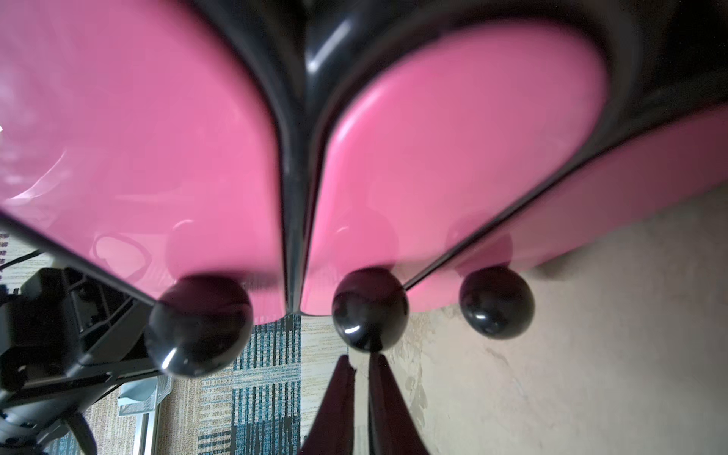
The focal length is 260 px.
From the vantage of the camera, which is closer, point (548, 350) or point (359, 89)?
point (359, 89)

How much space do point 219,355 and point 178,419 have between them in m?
0.66

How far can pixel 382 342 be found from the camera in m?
0.08

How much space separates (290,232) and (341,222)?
1.4cm

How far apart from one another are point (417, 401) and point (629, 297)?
220mm

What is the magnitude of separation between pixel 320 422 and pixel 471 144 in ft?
0.22

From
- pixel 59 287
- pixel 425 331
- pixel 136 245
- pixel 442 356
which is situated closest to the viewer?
pixel 136 245

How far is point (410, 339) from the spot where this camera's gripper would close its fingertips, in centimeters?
19.9

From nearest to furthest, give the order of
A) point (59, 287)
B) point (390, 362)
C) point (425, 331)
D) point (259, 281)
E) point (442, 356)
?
1. point (259, 281)
2. point (59, 287)
3. point (442, 356)
4. point (425, 331)
5. point (390, 362)

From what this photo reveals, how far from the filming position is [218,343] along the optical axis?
0.07 metres

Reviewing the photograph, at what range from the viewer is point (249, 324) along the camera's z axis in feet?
0.27

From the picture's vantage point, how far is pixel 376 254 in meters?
0.08

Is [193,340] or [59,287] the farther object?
[59,287]

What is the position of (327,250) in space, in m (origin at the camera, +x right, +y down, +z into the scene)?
(-0.010, 0.007, 0.077)

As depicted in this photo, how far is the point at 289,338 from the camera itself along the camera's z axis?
60.3 cm

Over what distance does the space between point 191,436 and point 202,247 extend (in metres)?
0.69

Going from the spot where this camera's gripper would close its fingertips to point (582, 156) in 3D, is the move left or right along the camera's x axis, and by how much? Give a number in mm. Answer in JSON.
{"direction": "right", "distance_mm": 44}

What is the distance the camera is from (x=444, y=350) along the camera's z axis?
21.5 centimetres

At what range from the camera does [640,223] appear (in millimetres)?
94

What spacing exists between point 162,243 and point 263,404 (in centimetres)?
65.1

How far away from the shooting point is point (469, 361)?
0.606 ft

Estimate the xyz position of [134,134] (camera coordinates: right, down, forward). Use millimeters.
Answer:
(-34, -13, 39)

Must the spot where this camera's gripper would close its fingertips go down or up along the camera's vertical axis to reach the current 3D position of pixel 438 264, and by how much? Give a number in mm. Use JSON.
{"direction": "up", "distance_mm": 37}

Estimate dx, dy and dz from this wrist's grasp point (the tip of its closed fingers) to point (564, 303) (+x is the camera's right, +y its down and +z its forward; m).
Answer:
(0.096, -0.016, 0.025)

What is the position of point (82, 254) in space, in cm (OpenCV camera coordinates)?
(-6.7, 0.7, 6.1)

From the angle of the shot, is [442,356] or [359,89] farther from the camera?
[442,356]

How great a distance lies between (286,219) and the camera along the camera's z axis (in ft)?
0.20
